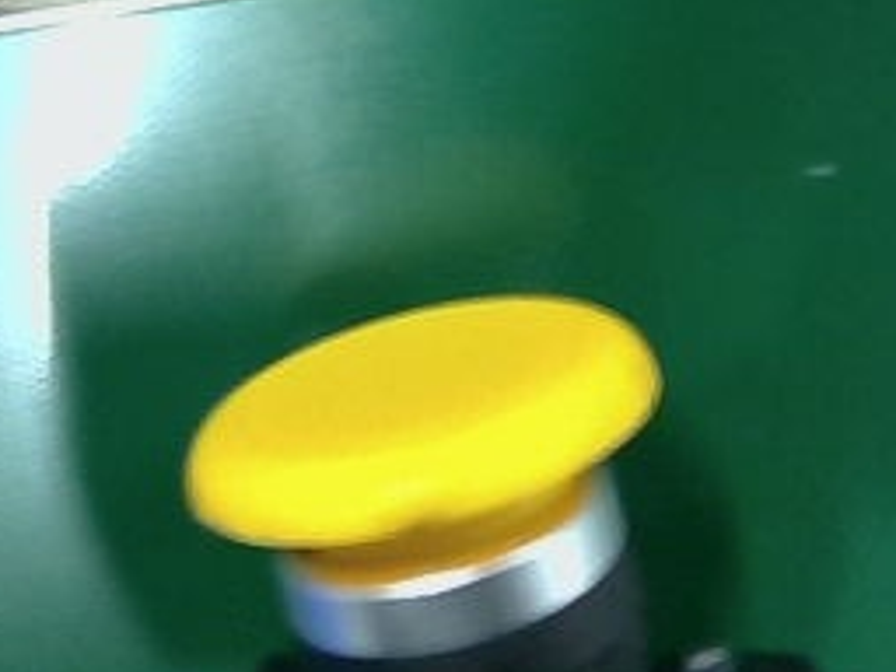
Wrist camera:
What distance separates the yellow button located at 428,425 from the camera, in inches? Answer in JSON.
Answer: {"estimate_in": 5.4}
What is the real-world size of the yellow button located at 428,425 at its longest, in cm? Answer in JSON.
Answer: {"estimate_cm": 4.3}
